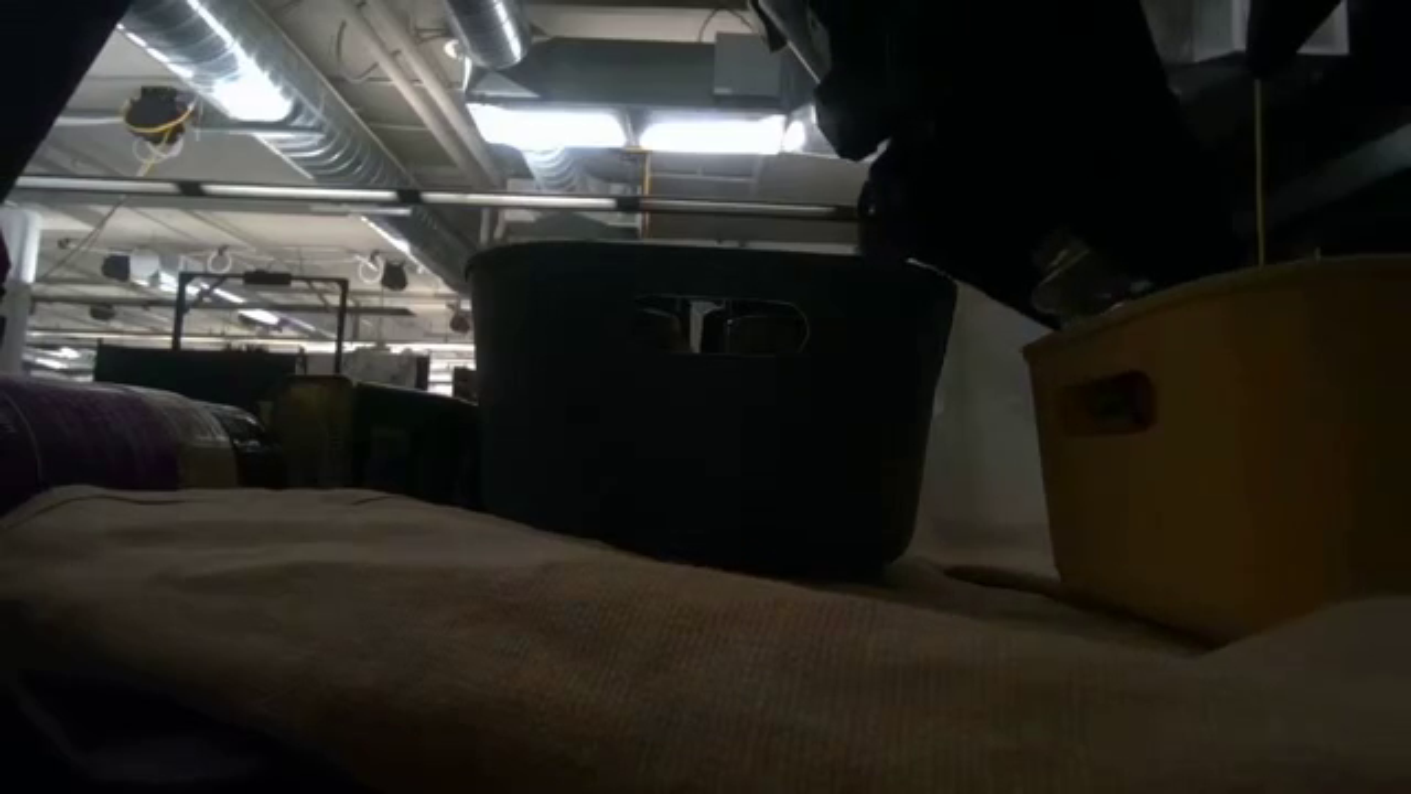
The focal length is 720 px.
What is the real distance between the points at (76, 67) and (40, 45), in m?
0.016
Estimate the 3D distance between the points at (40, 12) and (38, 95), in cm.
4.1
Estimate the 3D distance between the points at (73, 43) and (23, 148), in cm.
6.2
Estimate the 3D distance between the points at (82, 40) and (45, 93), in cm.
3.3
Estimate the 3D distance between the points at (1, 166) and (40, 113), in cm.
3.4
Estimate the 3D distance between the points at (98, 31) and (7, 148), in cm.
7.5
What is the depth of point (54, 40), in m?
0.341
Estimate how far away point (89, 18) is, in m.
0.345
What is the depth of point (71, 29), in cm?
34.3
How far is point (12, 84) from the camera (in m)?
0.342
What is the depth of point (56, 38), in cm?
34.1
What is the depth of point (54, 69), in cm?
34.8
